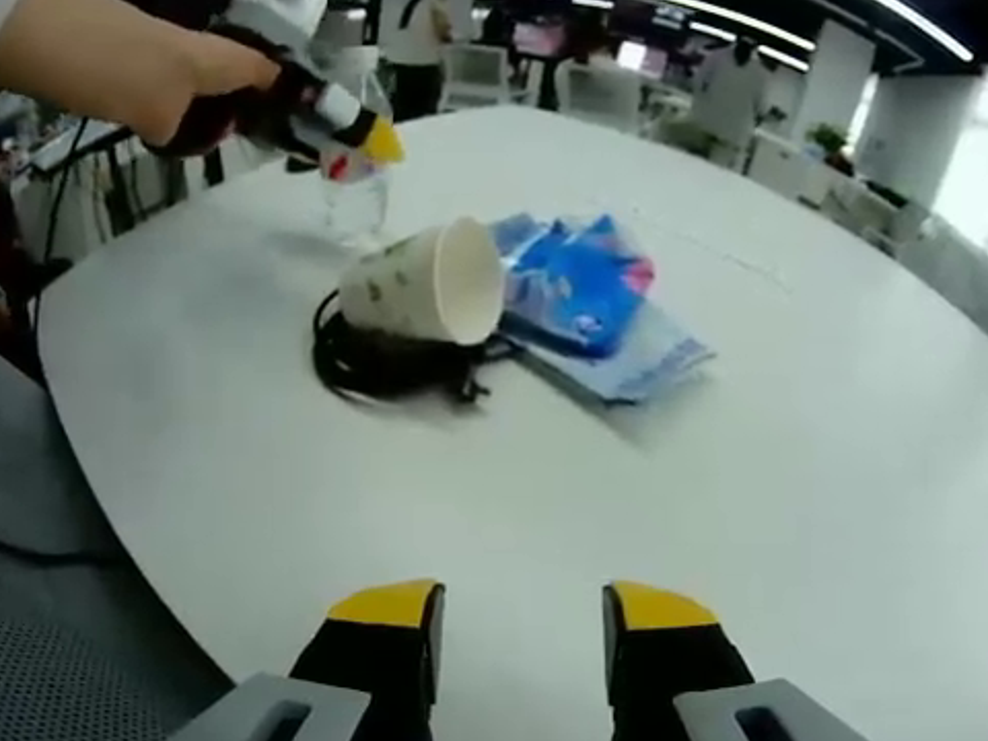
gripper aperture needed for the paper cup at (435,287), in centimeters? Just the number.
5.7
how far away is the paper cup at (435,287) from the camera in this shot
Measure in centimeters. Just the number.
21.0
